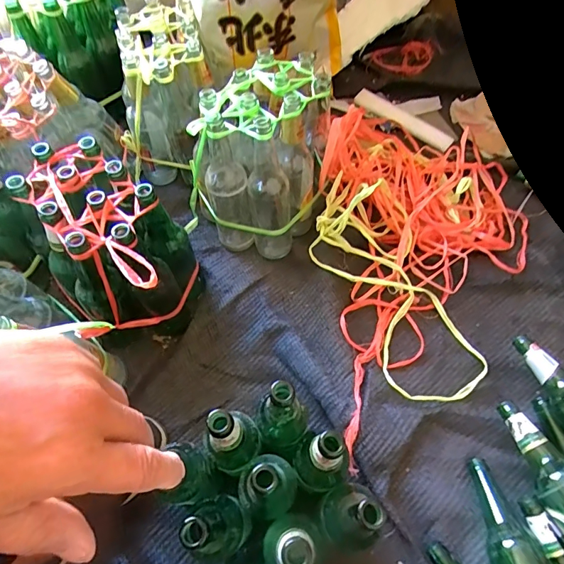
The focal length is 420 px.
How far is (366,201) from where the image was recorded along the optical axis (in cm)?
82.7

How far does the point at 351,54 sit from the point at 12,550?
3.800 ft

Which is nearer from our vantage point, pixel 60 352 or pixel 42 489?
pixel 42 489

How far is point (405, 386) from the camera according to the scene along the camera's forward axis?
0.661 m

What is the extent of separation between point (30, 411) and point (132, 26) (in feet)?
2.505

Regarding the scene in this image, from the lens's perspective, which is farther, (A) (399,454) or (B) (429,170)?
(B) (429,170)

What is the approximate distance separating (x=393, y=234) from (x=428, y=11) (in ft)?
2.313

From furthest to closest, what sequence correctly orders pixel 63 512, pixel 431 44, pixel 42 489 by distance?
pixel 431 44
pixel 63 512
pixel 42 489

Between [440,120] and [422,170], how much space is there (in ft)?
0.823

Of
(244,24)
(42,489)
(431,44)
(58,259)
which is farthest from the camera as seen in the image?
(431,44)

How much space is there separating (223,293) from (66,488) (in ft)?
1.875

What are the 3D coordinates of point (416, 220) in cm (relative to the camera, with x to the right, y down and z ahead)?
(25.4, -11.6, 79.1)

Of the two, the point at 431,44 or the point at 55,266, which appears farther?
the point at 431,44

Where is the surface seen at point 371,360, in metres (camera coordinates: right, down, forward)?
(0.145, 0.126, 0.674)

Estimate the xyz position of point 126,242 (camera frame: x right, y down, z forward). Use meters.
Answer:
(-0.197, -0.050, 0.529)

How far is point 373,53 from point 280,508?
1072 millimetres

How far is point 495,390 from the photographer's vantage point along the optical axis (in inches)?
26.59

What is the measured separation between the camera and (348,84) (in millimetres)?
1025

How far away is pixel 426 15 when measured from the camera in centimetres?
109.1

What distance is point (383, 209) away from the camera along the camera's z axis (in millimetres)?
789

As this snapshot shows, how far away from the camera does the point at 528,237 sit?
80.0cm

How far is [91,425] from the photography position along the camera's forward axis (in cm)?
18.5

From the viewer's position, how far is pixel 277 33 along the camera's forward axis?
2.786 ft
